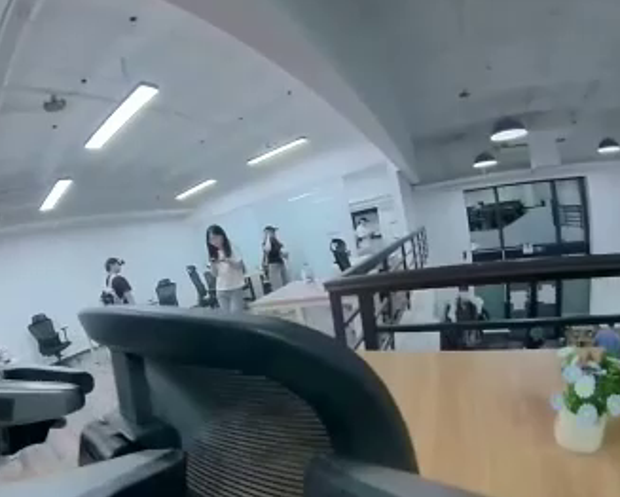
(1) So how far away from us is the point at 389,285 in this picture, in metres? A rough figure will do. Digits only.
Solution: 1.26
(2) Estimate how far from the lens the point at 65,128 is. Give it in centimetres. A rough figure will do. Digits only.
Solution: 317
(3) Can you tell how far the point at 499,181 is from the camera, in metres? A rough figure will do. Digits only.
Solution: 7.10
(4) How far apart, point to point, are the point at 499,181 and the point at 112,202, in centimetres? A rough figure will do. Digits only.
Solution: 920
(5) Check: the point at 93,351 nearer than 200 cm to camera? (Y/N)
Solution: N
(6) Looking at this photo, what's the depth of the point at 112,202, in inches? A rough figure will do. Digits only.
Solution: 211
